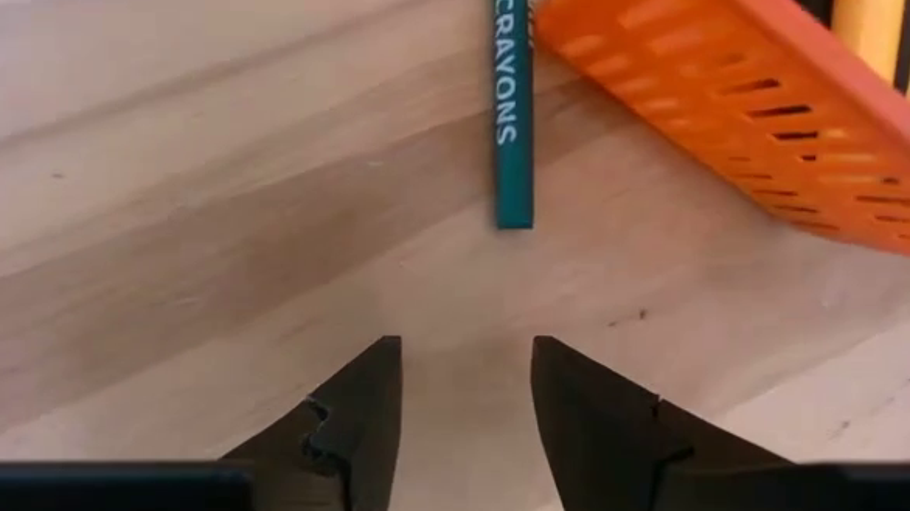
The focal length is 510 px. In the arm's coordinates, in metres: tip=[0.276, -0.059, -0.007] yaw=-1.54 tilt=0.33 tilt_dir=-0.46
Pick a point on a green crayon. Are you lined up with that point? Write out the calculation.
Green crayon: at (511, 112)
Where the gripper would land: (466, 346)
Offset right in the picture ≈ 0.009 m
Offset up in the picture ≈ 0.053 m
Picture right, in the arm's axes = (cos(yaw), sin(yaw)) = (cos(-1.54), sin(-1.54)) = (0.031, -1.000)
Picture up, in the arm's axes = (-sin(yaw), cos(yaw)) = (1.000, 0.031)
Move = offset right · picture right + offset up · picture up = 0.009 · (0.031, -1.000) + 0.053 · (1.000, 0.031) = (0.053, -0.007) m
Target = tip + move = (0.276, -0.059) + (0.053, -0.007) = (0.329, -0.066) m
Distance to move = √(0.053² + (-0.007)²) = 0.053 m
Lined up (within 0.02 m)? 0.053 ≥ 0.02, so no
